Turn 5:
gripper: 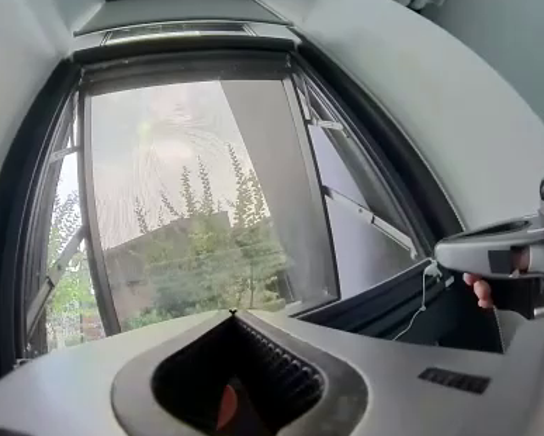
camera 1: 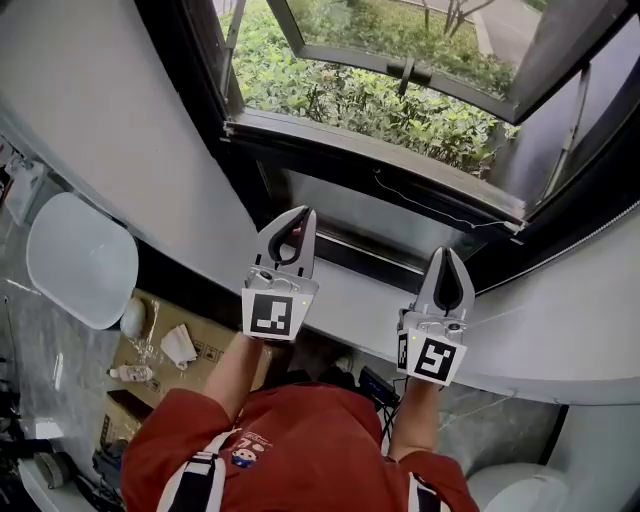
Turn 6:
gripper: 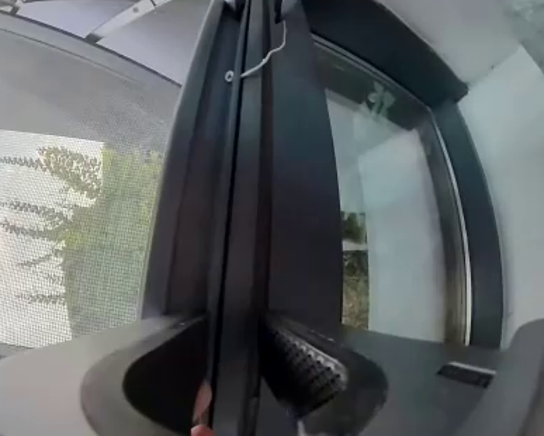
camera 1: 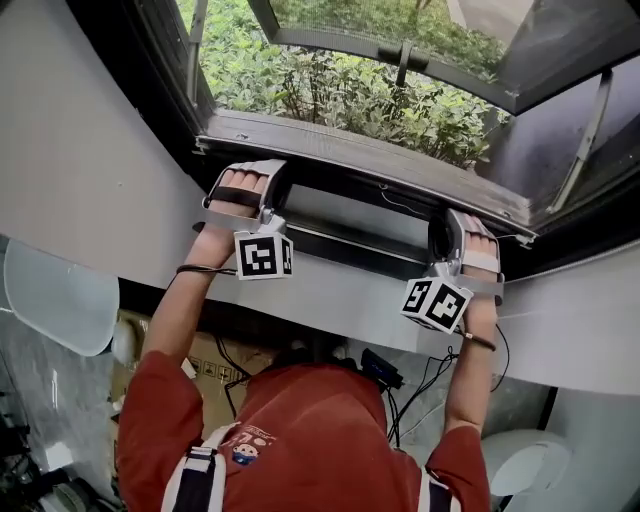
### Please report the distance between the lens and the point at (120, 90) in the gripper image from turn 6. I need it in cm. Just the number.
37.7

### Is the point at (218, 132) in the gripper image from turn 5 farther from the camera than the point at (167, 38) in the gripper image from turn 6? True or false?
True

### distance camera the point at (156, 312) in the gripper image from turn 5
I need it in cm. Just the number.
49.8

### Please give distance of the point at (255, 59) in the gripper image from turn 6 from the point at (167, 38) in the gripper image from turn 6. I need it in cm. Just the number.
44.0

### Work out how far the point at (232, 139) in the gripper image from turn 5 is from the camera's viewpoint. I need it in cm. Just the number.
59.2

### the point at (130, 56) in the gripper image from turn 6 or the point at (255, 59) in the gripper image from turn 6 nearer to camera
point at (255, 59) in the gripper image from turn 6

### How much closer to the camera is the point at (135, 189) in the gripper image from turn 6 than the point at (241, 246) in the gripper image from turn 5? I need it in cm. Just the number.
19.5

